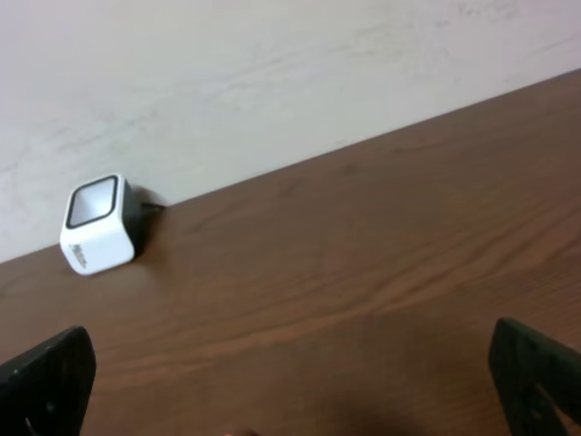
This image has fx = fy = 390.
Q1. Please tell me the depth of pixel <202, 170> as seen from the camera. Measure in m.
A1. It's 0.585m away.

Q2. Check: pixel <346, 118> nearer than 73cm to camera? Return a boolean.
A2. true

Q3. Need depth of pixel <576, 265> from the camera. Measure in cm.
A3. That's 28.7cm.

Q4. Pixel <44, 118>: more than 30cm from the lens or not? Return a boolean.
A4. true

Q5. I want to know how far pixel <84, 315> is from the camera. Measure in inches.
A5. Roughly 17.3in.

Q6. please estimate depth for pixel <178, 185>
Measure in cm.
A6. Maybe 59.5cm.

